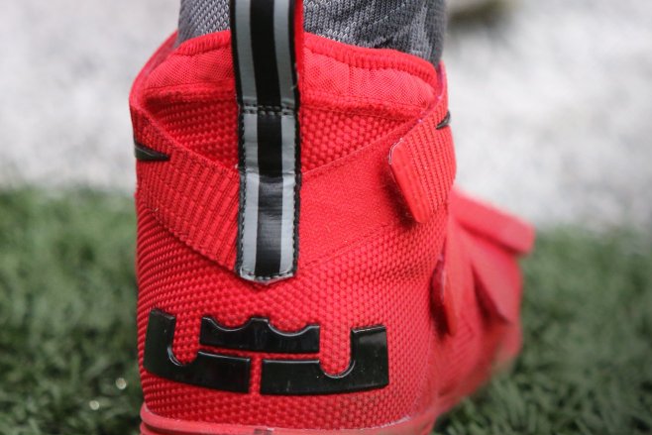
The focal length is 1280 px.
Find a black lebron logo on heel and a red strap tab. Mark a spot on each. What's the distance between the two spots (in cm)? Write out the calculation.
Black lebron logo on heel: pixel (271, 371), depth ≈ 37.4 cm
Red strap tab: pixel (426, 162), depth ≈ 39.0 cm
Difference across the image ≈ 7.7 cm
Depth difference = 39.0 - 37.4 = 1.6 cm
Distance = √(difference across the image² + depth difference²) = √(7.7² + 1.6²) = 7.9 cm
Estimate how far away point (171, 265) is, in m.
0.385
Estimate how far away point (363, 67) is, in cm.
38.3
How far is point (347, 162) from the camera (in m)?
0.377
